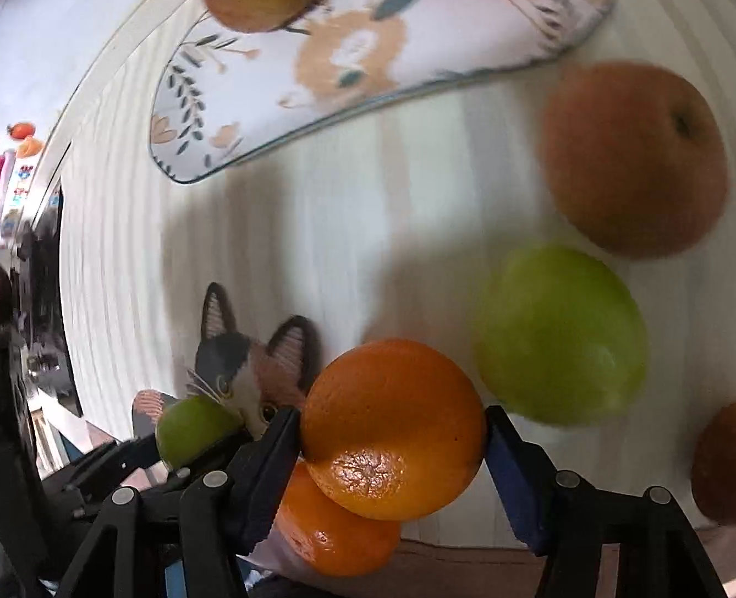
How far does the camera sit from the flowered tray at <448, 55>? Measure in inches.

Approximately 4.6 inches.

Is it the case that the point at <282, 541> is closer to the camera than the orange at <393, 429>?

No.

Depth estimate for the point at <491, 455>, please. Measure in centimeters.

Approximately 9.1 centimeters.

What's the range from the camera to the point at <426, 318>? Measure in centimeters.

Approximately 13.9 centimeters.

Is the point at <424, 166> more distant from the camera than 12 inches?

No.

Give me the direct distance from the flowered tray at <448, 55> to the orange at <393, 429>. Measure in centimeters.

Approximately 14.6 centimeters.

